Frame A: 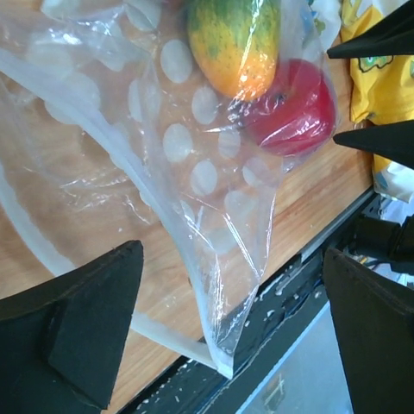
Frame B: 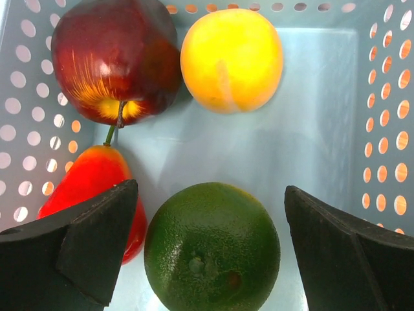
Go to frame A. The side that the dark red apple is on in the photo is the right.
